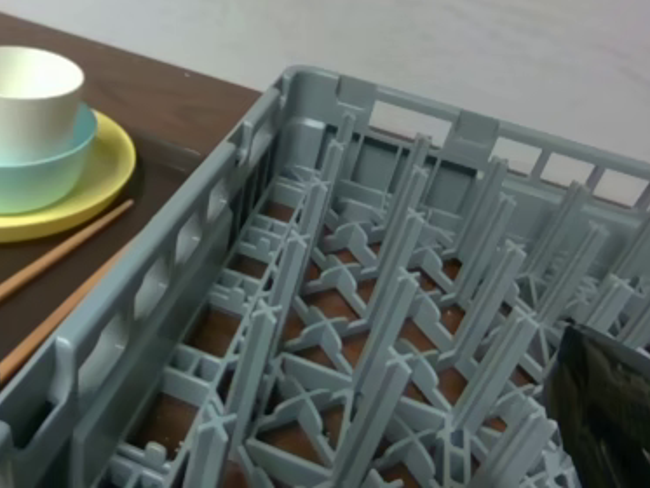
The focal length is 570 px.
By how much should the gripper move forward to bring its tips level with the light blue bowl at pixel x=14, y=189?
Roughly 24.0 cm
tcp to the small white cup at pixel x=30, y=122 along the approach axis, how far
Roughly 24.6 cm
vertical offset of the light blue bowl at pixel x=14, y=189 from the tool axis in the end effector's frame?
Down: 8.3 cm
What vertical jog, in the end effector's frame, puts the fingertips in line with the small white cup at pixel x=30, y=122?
Down: 4.2 cm
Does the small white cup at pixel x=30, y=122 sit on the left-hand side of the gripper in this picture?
Yes
